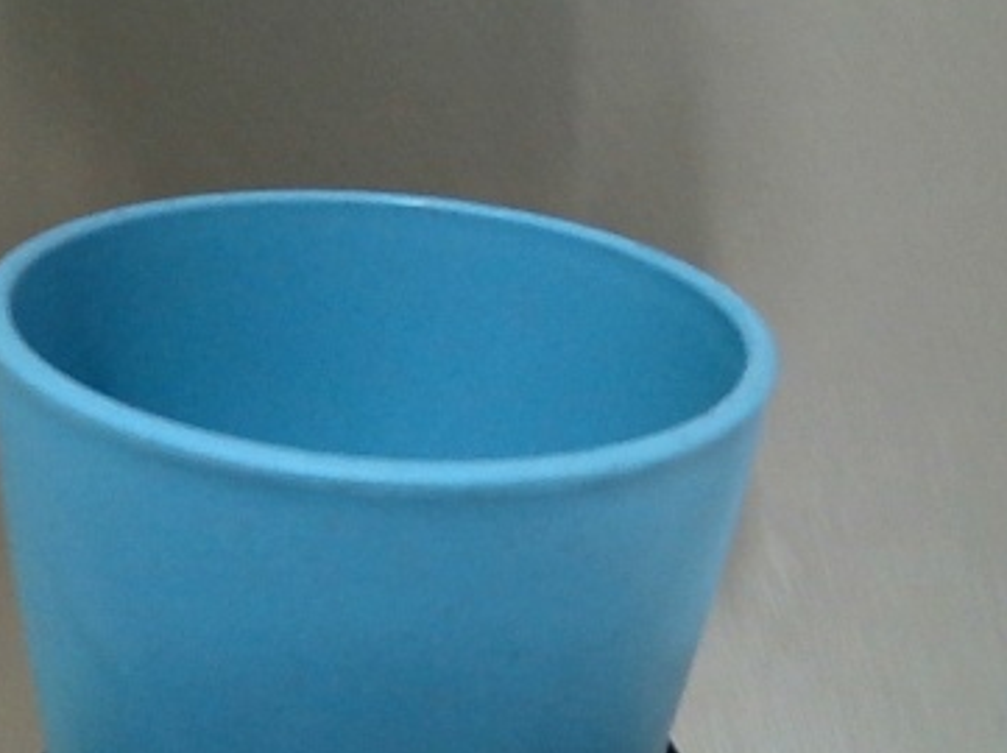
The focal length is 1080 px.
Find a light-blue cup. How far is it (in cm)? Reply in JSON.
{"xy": [377, 472], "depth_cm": 9.9}
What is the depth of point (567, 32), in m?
0.191
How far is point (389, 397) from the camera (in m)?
0.172
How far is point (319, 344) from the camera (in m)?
0.170
